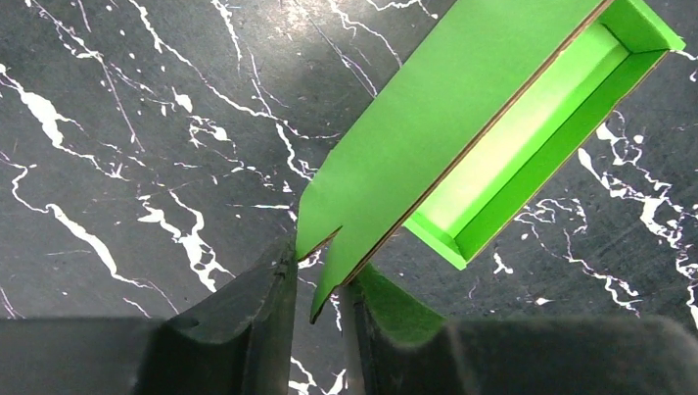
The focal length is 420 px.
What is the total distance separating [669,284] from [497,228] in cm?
13.1

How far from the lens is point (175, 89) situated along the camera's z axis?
0.193m

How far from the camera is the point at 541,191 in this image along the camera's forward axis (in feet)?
0.731

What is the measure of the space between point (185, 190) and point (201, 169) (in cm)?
1.4

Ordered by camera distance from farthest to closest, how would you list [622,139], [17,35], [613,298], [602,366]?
1. [613,298]
2. [622,139]
3. [17,35]
4. [602,366]

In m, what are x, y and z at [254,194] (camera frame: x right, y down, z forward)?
(-0.048, -0.002, 0.213)

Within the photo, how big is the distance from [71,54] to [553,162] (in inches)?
8.77

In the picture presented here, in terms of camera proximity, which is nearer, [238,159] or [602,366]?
[602,366]

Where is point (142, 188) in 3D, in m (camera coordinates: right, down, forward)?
(-0.105, -0.004, 0.208)

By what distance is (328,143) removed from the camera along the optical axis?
0.207 m

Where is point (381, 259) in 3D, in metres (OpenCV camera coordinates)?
(0.017, 0.033, 0.230)

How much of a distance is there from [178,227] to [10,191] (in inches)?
3.42

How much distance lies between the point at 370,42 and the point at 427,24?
2.7cm

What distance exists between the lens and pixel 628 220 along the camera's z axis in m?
0.231

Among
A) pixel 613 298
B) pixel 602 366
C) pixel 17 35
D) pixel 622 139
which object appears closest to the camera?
pixel 602 366

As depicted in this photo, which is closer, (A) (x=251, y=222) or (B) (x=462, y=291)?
(A) (x=251, y=222)

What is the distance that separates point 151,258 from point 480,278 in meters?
0.179

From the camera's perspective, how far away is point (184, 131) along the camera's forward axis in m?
0.200

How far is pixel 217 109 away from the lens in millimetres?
197

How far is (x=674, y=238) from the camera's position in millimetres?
237

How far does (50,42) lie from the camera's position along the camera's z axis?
0.182 m

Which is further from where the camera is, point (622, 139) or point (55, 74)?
point (622, 139)

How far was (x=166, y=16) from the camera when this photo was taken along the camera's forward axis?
0.182 metres
